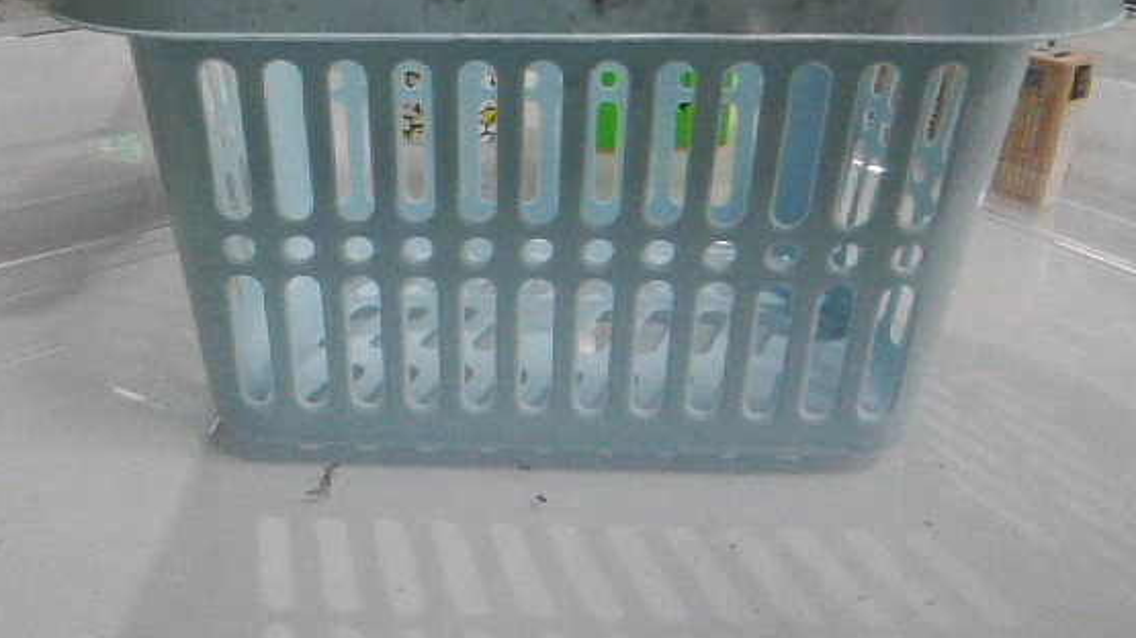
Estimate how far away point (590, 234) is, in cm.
31.4
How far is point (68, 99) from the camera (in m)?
0.748
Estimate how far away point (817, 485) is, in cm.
35.2
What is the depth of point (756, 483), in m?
0.354
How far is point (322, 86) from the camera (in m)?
0.295
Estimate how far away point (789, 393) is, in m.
0.340
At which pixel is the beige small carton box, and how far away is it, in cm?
(1063, 76), 52.2 cm
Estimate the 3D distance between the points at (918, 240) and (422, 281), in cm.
15.5
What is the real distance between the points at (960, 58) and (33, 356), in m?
0.372
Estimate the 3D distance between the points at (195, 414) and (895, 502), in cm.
25.8
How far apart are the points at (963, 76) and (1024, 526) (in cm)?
15.5
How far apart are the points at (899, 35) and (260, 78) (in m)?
0.176
